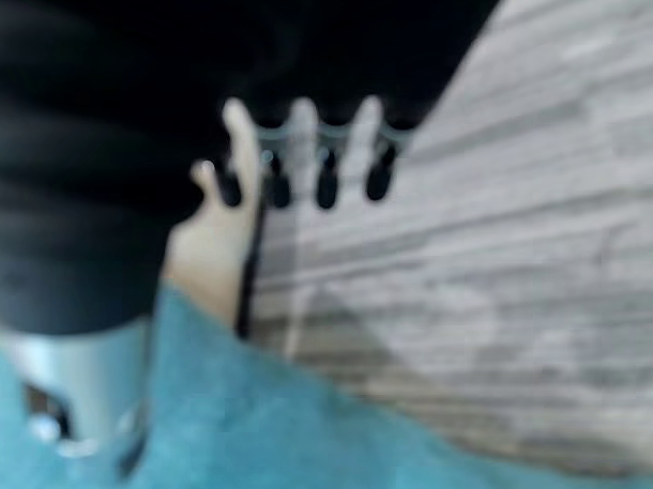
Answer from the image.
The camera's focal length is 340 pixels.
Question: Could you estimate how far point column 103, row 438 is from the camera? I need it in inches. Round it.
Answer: Maybe 4 inches.

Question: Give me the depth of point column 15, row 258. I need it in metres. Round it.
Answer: Looks like 0.06 metres.

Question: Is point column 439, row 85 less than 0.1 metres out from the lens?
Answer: yes

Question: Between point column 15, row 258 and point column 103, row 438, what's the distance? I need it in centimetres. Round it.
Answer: They're about 7 centimetres apart.

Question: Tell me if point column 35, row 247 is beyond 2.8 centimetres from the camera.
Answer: yes

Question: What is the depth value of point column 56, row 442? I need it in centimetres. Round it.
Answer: 9 centimetres from the camera.

